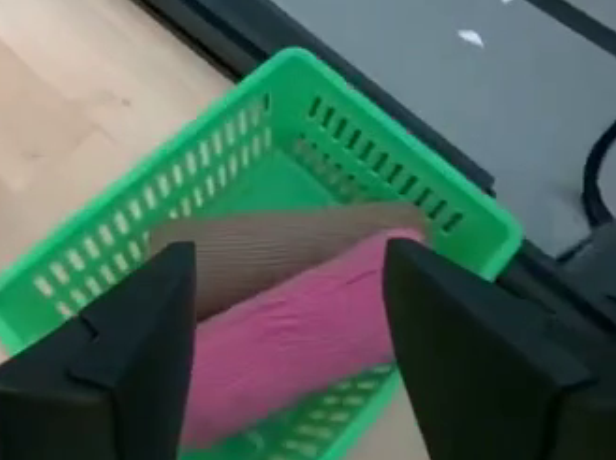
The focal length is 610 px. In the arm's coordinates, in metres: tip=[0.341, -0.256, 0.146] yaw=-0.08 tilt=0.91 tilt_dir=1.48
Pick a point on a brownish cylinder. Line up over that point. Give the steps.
Brownish cylinder: pixel (255, 249)
Spot straight below the gripper: (262, 373)
Offset right in the image ≈ -0.001 m
Offset up in the image ≈ 0.045 m
Image right, in the arm's axes = (cos(yaw), sin(yaw)) = (cos(-0.08), sin(-0.08)) = (0.997, -0.080)
Image up, in the arm's axes = (-sin(yaw), cos(yaw)) = (0.080, 0.997)
Move = offset right × image right + offset up × image up = -0.001 × (0.997, -0.080) + 0.045 × (0.080, 0.997) = (0.003, 0.045) m
New position = tip + move = (0.341, -0.256) + (0.003, 0.045) = (0.344, -0.211) m
Length of the move = √(0.003² + 0.045²) = 0.045 m
Lined up before the move (within 0.02 m)? 0.045 ≥ 0.02, so no
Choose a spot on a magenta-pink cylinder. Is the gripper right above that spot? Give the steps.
Magenta-pink cylinder: pixel (287, 341)
Spot straight below the gripper: (262, 373)
Offset right in the image ≈ 0.007 m
Offset up in the image ≈ 0.009 m
Image right, in the arm's axes = (cos(yaw), sin(yaw)) = (cos(-0.08), sin(-0.08)) = (0.997, -0.080)
Image up, in the arm's axes = (-sin(yaw), cos(yaw)) = (0.080, 0.997)
Move = offset right × image right + offset up × image up = 0.007 × (0.997, -0.080) + 0.009 × (0.080, 0.997) = (0.008, 0.008) m
New position = tip + move = (0.341, -0.256) + (0.008, 0.008) = (0.349, -0.248) m
Length of the move = √(0.008² + 0.008²) = 0.011 m
Lined up (within 0.02 m)? 0.011 < 0.02, so yes
